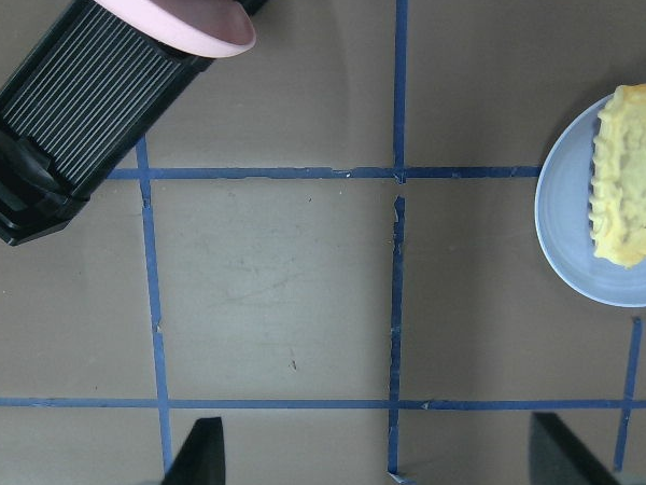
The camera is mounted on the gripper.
Query: Estimate how far from the lens point 112,54 is. [cm] Roughly is fine. Number only.
Result: 44
Query: What is the distance between point 152,236 and point 279,272, measured point to point (cm)? Roughly is fine. Number only.
Result: 13
Query: What's the depth of point 401,386 in this frame (cm)? Roughly is fine. Number only.
Result: 51
